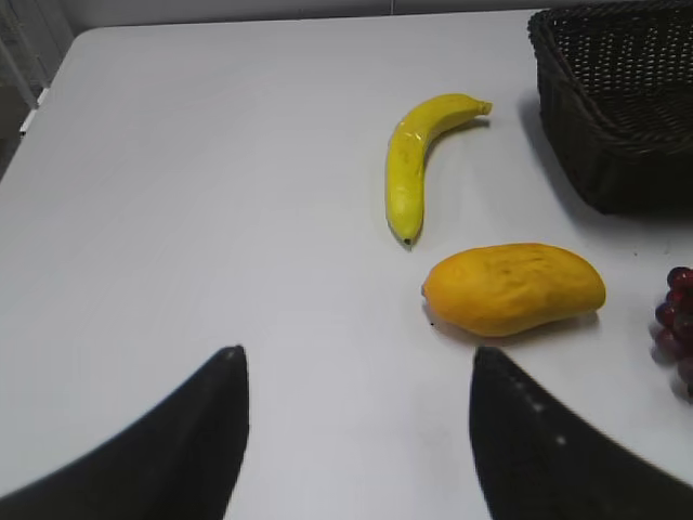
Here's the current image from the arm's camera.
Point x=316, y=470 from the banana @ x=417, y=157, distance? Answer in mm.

Roughly 245 mm.

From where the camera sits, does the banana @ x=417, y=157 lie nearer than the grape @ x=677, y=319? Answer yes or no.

No

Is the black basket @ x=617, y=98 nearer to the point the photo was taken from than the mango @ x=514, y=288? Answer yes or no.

No

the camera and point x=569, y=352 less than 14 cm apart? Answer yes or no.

No

